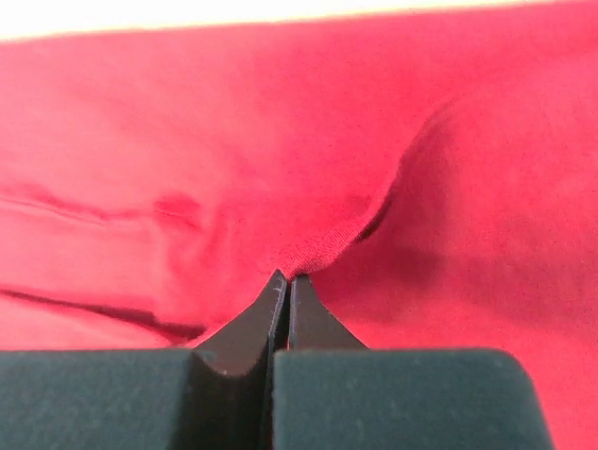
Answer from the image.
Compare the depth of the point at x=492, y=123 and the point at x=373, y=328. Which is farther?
The point at x=373, y=328.
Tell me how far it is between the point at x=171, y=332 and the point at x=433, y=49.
0.188 meters.
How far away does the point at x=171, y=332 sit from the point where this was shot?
0.228 meters.
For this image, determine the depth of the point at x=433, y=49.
0.159 meters.
